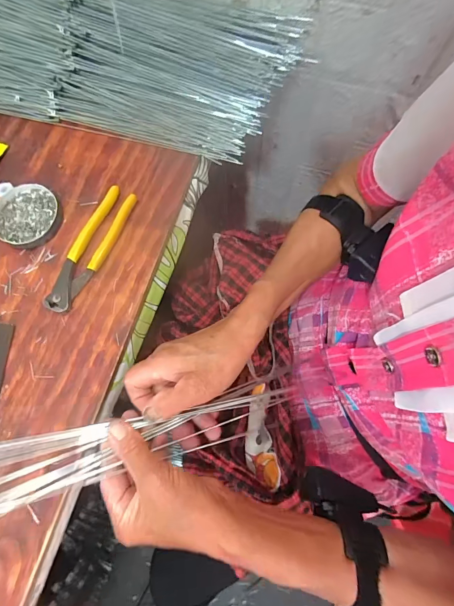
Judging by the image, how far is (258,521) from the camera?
28.2 cm

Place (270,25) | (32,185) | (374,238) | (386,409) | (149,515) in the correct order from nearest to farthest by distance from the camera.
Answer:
(149,515)
(386,409)
(374,238)
(32,185)
(270,25)

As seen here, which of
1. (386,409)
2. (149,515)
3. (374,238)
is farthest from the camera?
(374,238)

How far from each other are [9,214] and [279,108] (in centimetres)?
46.2

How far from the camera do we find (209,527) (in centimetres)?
26.1

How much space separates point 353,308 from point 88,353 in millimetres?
300

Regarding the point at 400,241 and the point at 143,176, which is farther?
the point at 143,176

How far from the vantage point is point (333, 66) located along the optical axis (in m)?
0.499

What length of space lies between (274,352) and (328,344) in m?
0.077

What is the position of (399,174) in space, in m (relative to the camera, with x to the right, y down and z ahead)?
(0.143, -0.108, 0.294)

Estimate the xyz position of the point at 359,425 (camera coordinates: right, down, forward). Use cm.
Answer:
(14.6, 13.6, 39.5)

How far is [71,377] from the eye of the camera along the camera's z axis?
0.365 m

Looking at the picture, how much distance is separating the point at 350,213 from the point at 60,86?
0.417 m

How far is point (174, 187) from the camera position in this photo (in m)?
0.429

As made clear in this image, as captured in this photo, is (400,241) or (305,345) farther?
(305,345)

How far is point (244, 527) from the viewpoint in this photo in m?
0.270

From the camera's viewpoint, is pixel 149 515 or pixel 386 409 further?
pixel 386 409

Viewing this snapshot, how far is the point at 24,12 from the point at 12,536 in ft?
2.062

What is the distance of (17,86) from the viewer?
45.5 centimetres

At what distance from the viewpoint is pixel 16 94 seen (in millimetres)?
454

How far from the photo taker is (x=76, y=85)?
44.8 centimetres

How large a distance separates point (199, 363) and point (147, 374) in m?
0.049

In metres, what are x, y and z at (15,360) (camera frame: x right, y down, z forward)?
(-0.236, 0.064, 0.370)
